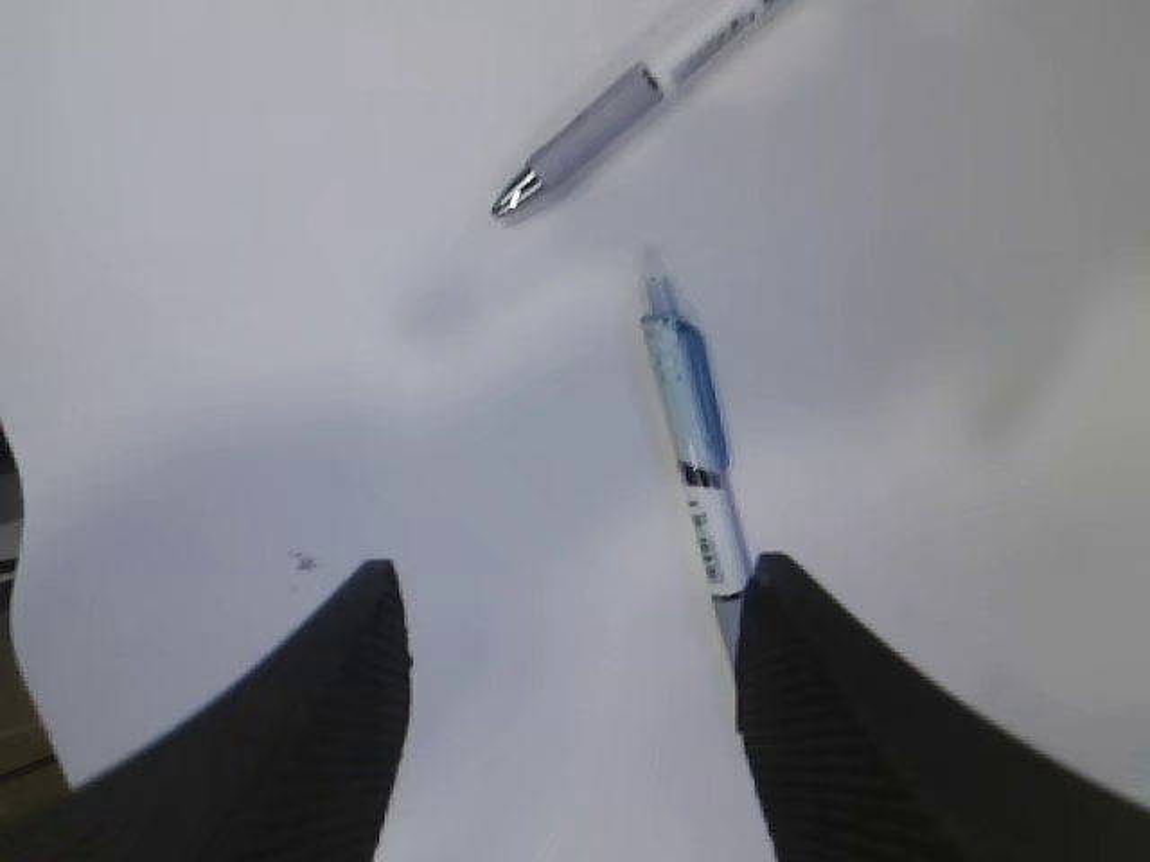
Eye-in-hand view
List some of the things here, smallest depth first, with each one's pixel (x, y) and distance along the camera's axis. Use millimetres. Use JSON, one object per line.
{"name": "white gray pen", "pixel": [705, 33], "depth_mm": 235}
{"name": "blue pen", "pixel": [676, 351], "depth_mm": 249}

